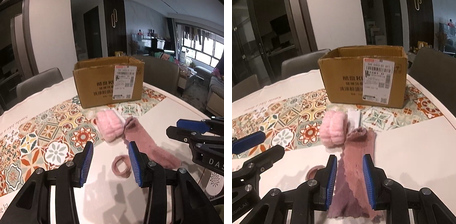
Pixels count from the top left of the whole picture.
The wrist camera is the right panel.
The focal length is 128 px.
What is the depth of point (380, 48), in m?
0.357
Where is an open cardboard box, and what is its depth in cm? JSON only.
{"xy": [364, 79], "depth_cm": 31.3}
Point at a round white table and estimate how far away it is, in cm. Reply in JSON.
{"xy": [430, 158], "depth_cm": 22.3}
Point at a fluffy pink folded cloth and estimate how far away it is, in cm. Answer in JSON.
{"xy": [334, 130], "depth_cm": 25.7}
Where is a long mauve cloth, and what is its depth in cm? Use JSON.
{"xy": [358, 154], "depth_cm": 25.2}
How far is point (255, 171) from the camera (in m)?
0.088
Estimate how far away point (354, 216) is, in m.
0.172
